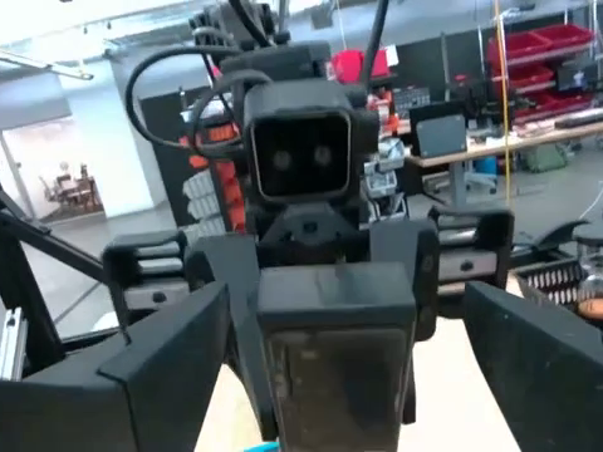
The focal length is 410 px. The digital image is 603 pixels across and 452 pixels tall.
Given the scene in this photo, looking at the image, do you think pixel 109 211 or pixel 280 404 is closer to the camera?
pixel 280 404

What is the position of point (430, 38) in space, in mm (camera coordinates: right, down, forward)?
(1294, -1889, 4065)

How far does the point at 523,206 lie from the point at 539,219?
0.350 metres

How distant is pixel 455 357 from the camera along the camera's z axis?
16.79 inches

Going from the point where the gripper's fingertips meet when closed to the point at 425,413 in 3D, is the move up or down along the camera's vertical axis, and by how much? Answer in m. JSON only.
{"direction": "down", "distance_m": 0.149}

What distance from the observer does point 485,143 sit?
209.1 cm

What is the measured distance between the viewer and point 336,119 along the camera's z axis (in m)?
0.177

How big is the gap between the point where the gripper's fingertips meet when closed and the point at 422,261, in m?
0.070

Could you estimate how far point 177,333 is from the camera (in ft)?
0.245

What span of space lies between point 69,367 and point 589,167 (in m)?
4.717

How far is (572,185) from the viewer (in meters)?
3.446

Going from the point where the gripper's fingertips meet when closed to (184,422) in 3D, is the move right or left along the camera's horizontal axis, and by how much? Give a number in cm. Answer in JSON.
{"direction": "left", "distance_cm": 3.5}

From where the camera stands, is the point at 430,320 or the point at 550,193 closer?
the point at 430,320

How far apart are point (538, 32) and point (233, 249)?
5.159m

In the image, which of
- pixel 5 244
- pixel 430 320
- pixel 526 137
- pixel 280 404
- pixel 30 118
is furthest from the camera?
pixel 30 118

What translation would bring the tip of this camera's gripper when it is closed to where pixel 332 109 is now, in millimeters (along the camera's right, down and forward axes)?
(2, -69, 67)

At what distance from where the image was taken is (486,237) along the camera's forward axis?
0.191 meters

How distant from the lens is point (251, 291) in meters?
0.161

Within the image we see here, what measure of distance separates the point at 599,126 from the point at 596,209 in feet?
3.312

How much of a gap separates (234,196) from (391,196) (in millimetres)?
970

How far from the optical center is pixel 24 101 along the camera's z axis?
425.8cm

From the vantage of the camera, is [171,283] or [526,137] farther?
[526,137]

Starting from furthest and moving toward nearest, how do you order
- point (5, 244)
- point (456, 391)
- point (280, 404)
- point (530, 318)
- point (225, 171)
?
point (225, 171)
point (5, 244)
point (456, 391)
point (280, 404)
point (530, 318)

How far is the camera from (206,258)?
0.169m

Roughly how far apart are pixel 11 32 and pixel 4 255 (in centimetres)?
410.4

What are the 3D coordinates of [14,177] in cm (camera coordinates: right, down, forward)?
(-307.9, -52.0, 436.4)

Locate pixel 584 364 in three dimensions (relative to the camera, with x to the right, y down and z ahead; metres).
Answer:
(0.046, 0.023, 0.065)
